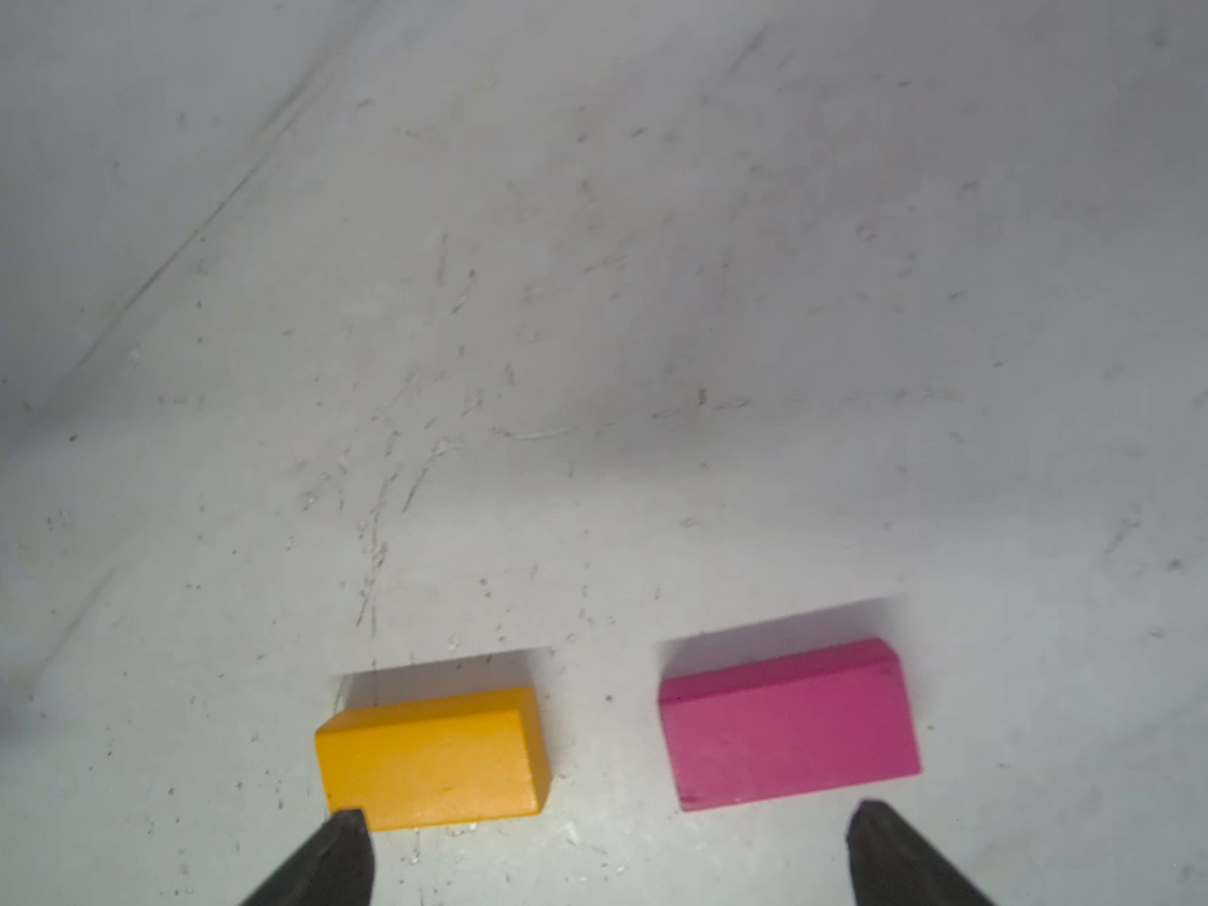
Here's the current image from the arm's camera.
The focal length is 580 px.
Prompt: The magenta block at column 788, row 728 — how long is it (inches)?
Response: 2.4 inches

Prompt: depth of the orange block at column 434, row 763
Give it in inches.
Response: 6.2 inches

